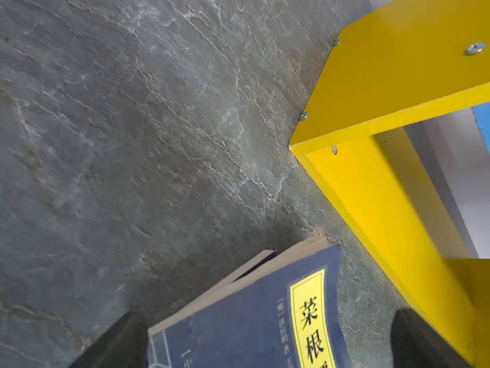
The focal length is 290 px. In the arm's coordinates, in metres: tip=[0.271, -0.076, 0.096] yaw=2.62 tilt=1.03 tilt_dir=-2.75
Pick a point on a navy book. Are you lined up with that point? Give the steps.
Navy book: pixel (251, 362)
Where the gripper would land if lowered vertically: (140, 301)
Gap right in the picture ≈ 0.054 m
Gap up in the picture ≈ -0.032 m
Picture right, in the arm's axes = (cos(yaw), sin(yaw)) = (cos(2.62), sin(2.62)) = (-0.867, 0.498)
Picture up, in the arm's axes = (-sin(yaw), cos(yaw)) = (-0.498, -0.867)
Move = gap right * picture right + gap up * picture up = 0.054 * (-0.867, 0.498) + (-0.032) * (-0.498, -0.867) = (-0.031, 0.055) m
Target = tip + move = (0.271, -0.076) + (-0.031, 0.055) = (0.240, -0.021) m
Length of the move = sqrt((-0.031)^2 + 0.055^2) = 0.063 m
Lined up (within 0.02 m)? 0.063 >= 0.02, so no
